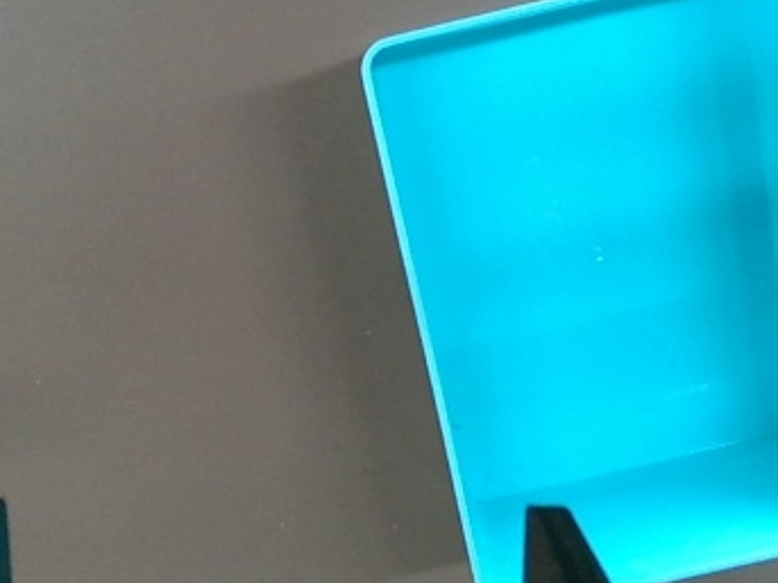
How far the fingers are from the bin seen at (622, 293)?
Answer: approx. 423 mm
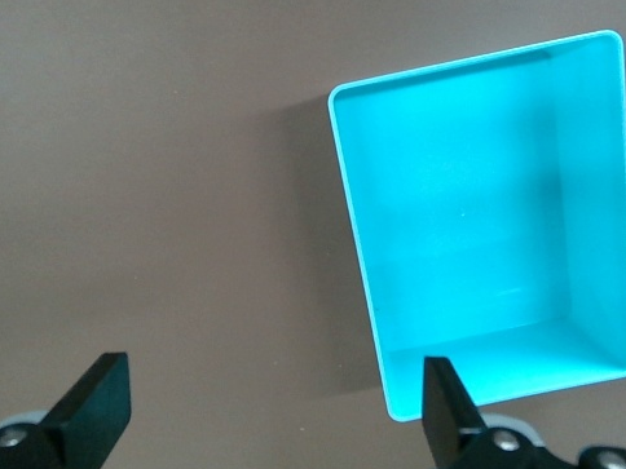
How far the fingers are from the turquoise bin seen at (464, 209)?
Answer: approx. 404 mm
